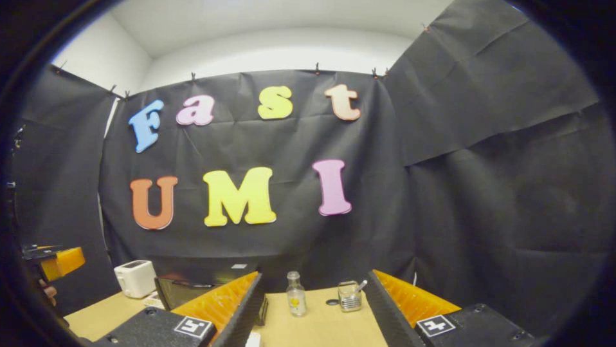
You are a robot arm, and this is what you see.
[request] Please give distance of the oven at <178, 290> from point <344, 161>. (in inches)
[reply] about 39.3 inches
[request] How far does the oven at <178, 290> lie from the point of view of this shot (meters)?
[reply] about 0.486 meters
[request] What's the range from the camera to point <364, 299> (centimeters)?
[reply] about 61.6 centimeters
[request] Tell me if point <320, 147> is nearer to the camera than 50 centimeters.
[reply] no
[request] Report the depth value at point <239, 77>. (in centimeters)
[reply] about 115.9 centimeters
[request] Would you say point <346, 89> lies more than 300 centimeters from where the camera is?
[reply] no
